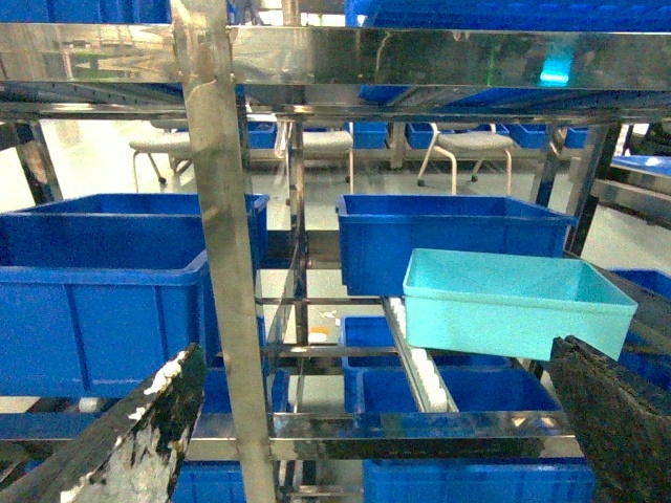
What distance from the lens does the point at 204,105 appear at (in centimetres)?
31.4

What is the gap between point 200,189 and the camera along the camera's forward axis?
0.345 meters

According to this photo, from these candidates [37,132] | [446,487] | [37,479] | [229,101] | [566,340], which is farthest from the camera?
[37,132]

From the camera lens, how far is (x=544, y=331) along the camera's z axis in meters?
0.623

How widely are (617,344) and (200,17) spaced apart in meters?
0.658

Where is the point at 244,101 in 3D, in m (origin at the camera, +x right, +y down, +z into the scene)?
(-0.086, -0.137, 0.363)

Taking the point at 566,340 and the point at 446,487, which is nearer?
the point at 566,340

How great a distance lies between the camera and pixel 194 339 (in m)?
0.519

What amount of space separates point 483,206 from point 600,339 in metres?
0.621

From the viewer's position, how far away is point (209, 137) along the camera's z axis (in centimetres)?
32.6

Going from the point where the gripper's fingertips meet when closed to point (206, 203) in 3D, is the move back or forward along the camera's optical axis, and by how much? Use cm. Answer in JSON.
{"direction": "forward", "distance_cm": 25.0}

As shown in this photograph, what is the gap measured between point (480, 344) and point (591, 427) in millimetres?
591

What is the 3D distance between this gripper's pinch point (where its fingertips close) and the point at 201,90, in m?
0.279

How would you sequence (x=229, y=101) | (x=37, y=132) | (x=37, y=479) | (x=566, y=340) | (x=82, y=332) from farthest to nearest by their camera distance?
(x=37, y=132), (x=82, y=332), (x=229, y=101), (x=566, y=340), (x=37, y=479)

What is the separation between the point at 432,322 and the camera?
0.653 metres

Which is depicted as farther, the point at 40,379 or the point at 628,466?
the point at 40,379

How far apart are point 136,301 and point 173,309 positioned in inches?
1.61

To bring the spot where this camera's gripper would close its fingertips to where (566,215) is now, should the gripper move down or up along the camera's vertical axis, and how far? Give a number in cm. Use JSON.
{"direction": "up", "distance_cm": 11.6}

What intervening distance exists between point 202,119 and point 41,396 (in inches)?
17.21

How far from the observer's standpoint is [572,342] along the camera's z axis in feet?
0.321

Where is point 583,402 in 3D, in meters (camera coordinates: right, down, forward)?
(0.052, 0.031, 0.090)

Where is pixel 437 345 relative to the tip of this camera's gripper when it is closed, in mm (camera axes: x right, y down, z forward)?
(137, 113, 563)

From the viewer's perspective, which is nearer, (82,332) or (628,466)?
(628,466)

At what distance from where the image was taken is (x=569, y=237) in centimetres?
116.5

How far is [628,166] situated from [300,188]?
2.728 ft

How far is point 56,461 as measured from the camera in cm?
6.4

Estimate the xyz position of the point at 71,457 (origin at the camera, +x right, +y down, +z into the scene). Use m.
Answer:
(-0.042, 0.031, 0.065)
